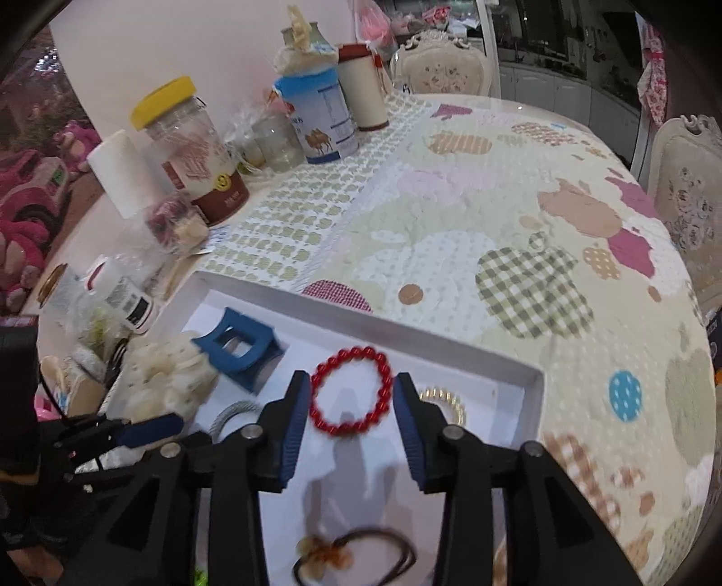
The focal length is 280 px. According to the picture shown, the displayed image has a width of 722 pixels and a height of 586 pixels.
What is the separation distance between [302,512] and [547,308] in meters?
0.236

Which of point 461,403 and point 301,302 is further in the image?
point 301,302

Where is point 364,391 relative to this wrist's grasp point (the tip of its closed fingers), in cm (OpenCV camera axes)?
(1.1, 2.1, 5.5)

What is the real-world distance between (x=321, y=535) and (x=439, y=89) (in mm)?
1496

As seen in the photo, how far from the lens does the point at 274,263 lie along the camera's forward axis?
297 millimetres

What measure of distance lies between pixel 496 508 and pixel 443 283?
0.178m

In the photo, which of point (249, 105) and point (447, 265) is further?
point (249, 105)

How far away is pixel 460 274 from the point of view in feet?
0.735

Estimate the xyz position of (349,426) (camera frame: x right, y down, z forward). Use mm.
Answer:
(1, 76, 167)

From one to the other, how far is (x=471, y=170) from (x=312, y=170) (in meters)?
0.252

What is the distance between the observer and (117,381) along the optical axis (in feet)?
0.833

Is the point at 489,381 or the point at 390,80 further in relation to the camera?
the point at 390,80

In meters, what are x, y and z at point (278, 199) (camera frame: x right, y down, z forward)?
(-0.105, -0.165, 0.388)

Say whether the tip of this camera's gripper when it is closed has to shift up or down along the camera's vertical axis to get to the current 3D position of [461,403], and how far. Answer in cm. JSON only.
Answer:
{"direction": "down", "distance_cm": 2.5}

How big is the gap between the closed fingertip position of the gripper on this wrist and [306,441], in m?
0.076

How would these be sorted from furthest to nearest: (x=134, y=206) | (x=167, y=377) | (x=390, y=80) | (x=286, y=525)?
(x=390, y=80)
(x=134, y=206)
(x=167, y=377)
(x=286, y=525)

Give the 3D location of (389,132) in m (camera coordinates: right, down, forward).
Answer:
(0.080, -0.342, 0.455)

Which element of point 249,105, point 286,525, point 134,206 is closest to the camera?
point 286,525

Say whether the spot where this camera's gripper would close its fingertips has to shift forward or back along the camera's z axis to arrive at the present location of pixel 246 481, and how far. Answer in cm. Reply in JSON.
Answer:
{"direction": "back", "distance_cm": 7.3}

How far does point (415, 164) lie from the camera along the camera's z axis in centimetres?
35.3

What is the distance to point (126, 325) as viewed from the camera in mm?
284

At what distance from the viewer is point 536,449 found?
6.3cm

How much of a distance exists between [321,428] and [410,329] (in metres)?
0.087

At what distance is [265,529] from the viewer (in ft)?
0.453

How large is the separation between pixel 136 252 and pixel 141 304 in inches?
3.70

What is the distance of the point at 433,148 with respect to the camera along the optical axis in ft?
1.233

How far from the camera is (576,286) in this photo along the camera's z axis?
0.182 m
